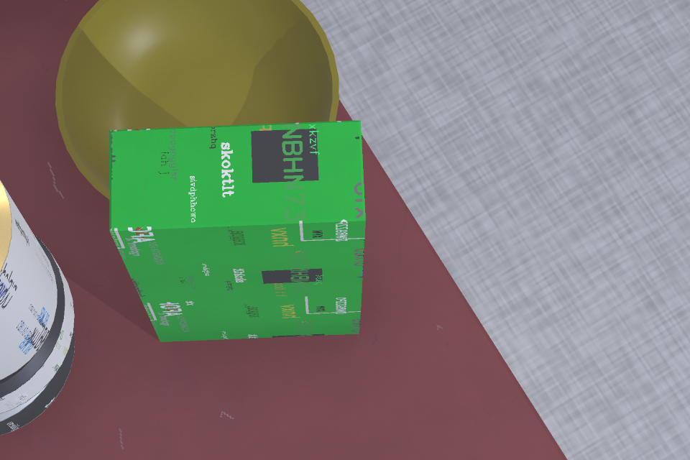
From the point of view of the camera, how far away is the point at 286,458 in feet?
2.470

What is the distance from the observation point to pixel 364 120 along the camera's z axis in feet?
5.896

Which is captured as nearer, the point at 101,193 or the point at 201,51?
the point at 101,193

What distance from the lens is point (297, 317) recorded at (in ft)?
2.404

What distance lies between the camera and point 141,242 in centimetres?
61.2

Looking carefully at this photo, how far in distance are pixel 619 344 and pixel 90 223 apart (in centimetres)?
103.3

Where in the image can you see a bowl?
[190,71]

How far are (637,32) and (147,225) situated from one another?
4.293 feet

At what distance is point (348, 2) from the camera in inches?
72.29

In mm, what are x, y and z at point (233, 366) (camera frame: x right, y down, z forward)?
(-51, 62, 765)

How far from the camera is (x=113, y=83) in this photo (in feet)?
2.601

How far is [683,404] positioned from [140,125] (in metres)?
1.043

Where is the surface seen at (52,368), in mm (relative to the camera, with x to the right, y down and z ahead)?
(-124, 59, 714)

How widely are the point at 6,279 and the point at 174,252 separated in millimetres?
62

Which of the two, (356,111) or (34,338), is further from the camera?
(356,111)

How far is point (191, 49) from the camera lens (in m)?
0.805

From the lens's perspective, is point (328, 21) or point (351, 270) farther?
point (328, 21)

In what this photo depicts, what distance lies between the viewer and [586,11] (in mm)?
1834
